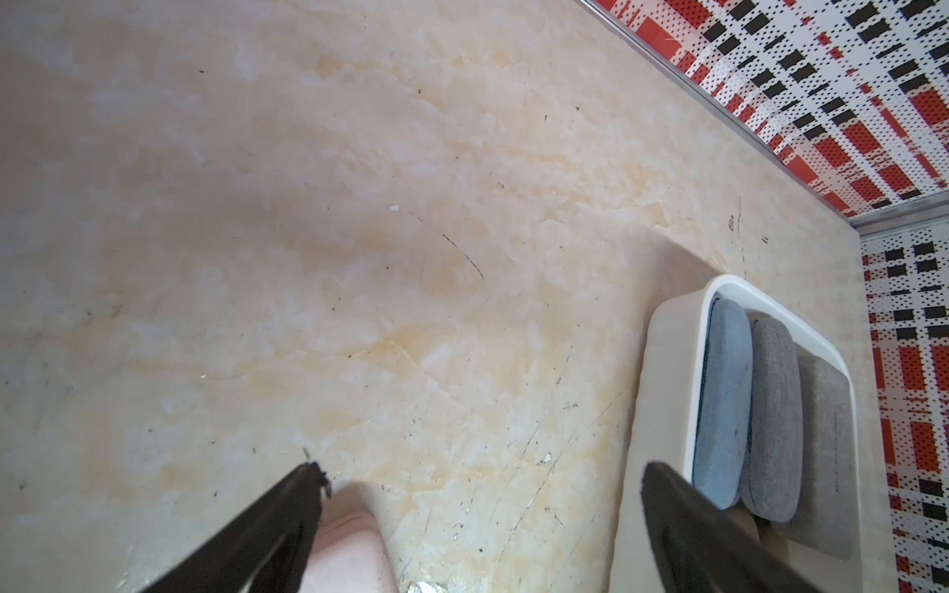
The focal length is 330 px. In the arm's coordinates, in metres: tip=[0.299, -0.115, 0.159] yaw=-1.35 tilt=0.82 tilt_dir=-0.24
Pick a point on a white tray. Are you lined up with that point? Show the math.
White tray: pixel (670, 379)
Spot straight below the gripper: (385, 425)
Offset right in the image ≈ 0.224 m
Offset up in the image ≈ 0.028 m
Image right, in the arm's axes = (cos(yaw), sin(yaw)) = (cos(-1.35), sin(-1.35)) = (0.219, -0.976)
Image up, in the arm's axes = (-sin(yaw), cos(yaw)) = (0.976, 0.219)
Move = offset right · image right + offset up · image up = 0.224 · (0.219, -0.976) + 0.028 · (0.976, 0.219) = (0.076, -0.212) m
Goal = tip + move = (0.299, -0.115) + (0.076, -0.212) = (0.375, -0.327) m
Length of the move = √(0.076² + (-0.212)²) = 0.225 m
Lined up (within 0.02 m)? 0.225 ≥ 0.02, so no
